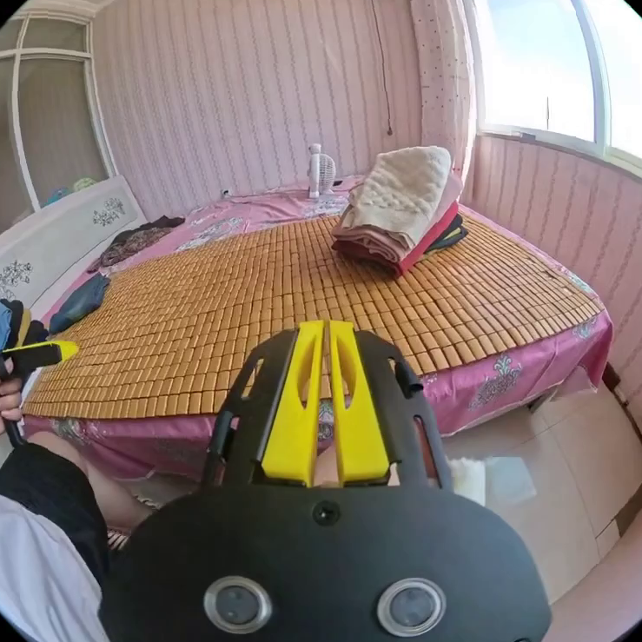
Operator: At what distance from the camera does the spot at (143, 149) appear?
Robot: ~139.0 cm
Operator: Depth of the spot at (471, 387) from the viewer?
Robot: ~33.4 cm
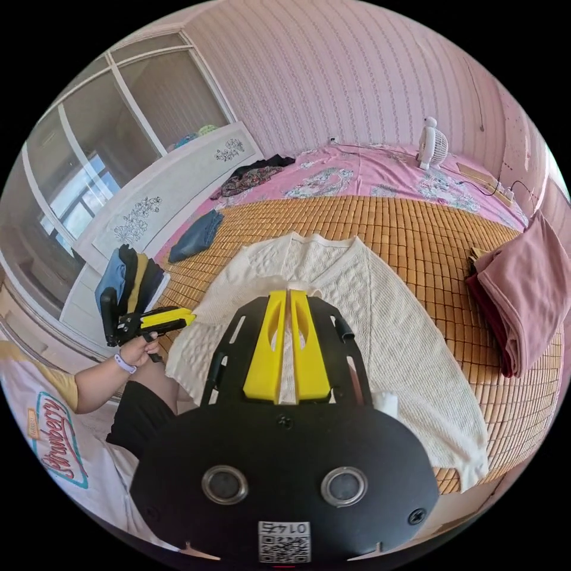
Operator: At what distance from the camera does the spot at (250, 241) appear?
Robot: ~58.5 cm
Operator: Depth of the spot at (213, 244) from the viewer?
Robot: ~67.9 cm
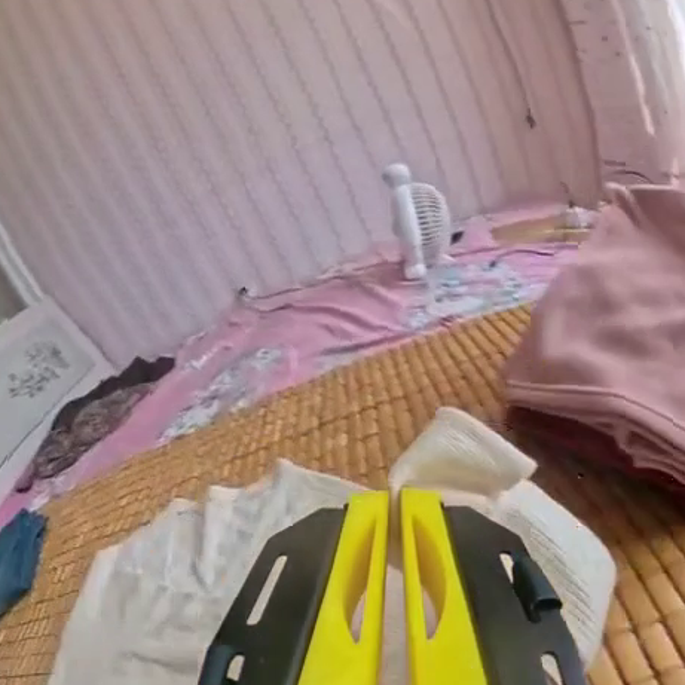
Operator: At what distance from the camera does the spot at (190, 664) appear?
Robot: ~30.9 cm
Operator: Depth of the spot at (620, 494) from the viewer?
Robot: ~29.7 cm
